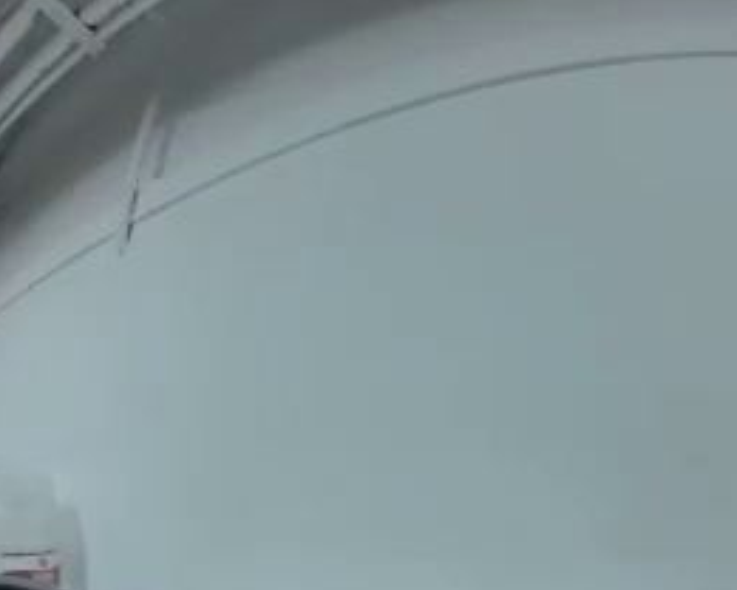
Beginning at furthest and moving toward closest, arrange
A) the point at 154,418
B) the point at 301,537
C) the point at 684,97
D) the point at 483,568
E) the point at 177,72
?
the point at 177,72
the point at 154,418
the point at 684,97
the point at 301,537
the point at 483,568

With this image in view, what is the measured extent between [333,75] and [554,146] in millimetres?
697

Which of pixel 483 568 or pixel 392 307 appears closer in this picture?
pixel 483 568

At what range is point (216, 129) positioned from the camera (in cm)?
137.8

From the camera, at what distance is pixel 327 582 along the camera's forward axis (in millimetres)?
602

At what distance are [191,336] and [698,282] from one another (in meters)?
1.024

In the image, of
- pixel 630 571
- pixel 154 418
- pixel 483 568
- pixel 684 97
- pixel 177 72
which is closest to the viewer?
pixel 630 571

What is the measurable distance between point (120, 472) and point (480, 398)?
2.900 feet

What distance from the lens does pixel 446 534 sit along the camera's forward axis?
1.857ft

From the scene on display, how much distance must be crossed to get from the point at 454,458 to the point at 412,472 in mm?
74

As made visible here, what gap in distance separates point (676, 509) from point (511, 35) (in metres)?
1.085

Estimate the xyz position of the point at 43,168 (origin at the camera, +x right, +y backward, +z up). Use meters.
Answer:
(-1.773, -2.166, 0.798)

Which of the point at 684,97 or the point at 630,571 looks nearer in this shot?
the point at 630,571

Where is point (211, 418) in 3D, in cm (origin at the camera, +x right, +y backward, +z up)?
(-33.8, -85.9, -24.8)

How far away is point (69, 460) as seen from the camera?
1.039 metres

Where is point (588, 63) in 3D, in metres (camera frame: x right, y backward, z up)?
(0.458, -0.875, 0.527)

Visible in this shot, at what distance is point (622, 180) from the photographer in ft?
2.360

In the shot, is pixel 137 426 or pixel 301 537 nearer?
pixel 301 537

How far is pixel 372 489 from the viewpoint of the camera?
647 millimetres

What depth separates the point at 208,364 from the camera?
926 mm

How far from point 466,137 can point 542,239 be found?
0.304 metres

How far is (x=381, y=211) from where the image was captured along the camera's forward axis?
901mm

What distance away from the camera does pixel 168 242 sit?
1.193m
